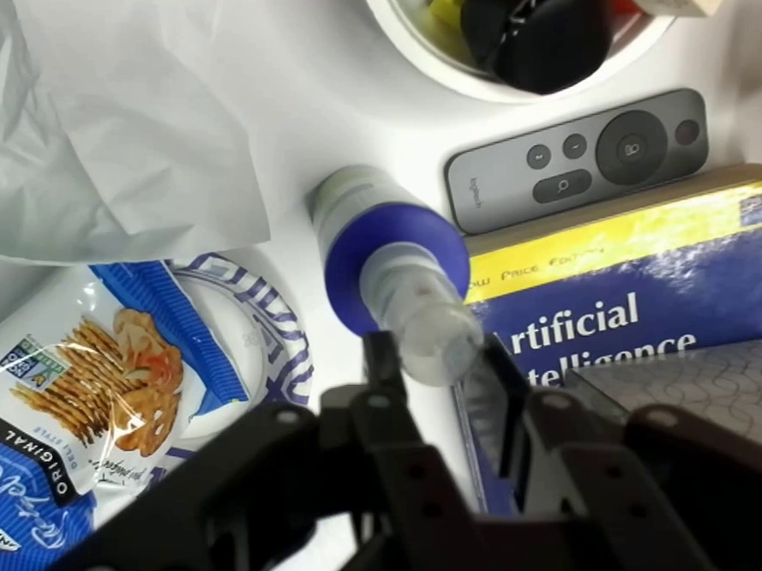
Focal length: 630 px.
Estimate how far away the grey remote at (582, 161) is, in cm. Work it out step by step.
Actual size ~ 14.1 cm
Opposite edges: (449, 201), (706, 125)
Size in the image = sqrt((706 - 449)**2 + (201 - 125)**2) = 268 px
Depth = focal length * actual size / size in the image = 630 * 14.1 / 268 = 33.1 cm
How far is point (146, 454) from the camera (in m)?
0.324
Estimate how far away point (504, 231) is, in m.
0.337
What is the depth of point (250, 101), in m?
0.323
